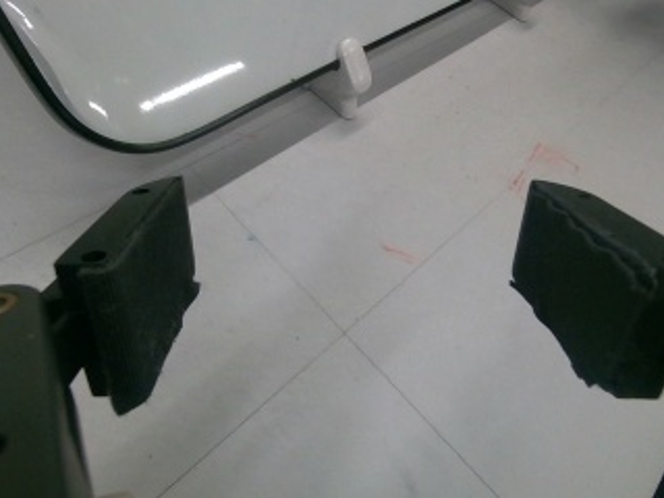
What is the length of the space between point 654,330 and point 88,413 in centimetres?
14.2

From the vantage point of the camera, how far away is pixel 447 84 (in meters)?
0.25

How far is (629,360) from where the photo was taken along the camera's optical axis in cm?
7.8

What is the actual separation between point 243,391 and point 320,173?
98 millimetres

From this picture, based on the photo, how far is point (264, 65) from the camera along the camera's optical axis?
0.566 feet

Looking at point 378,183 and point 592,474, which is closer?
point 592,474

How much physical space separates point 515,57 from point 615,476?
0.23 m

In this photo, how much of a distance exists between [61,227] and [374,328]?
118 mm

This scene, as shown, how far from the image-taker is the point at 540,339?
0.17 meters

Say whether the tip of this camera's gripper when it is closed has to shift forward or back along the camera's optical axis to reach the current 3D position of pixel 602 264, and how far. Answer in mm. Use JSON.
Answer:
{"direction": "back", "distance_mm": 27}

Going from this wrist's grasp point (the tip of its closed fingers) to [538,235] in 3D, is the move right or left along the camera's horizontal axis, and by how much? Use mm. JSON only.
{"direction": "right", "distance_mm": 42}

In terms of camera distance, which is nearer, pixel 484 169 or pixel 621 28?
pixel 484 169

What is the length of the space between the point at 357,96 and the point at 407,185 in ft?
0.16

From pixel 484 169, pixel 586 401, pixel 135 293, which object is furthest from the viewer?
pixel 484 169

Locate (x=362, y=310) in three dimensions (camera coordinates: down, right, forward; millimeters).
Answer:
(23, 11, 166)

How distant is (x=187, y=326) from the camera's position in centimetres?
15.0

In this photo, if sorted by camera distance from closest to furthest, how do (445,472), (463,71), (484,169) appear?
(445,472) < (484,169) < (463,71)

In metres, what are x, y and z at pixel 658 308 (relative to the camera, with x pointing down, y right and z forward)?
(0.010, 0.054, 0.074)

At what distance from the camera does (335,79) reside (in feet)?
0.67

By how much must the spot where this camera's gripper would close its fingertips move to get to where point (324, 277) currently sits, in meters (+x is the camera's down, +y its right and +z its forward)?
(0.015, -0.007, 0.062)

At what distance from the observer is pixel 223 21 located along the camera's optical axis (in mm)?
159

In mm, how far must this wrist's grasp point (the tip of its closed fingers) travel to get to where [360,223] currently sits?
80

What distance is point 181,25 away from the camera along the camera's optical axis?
0.493 feet

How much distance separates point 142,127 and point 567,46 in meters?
0.28

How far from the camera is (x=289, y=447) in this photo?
137 millimetres

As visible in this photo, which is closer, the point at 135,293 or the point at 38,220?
the point at 135,293

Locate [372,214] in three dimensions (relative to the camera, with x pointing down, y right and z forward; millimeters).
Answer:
(-14, 17, 190)
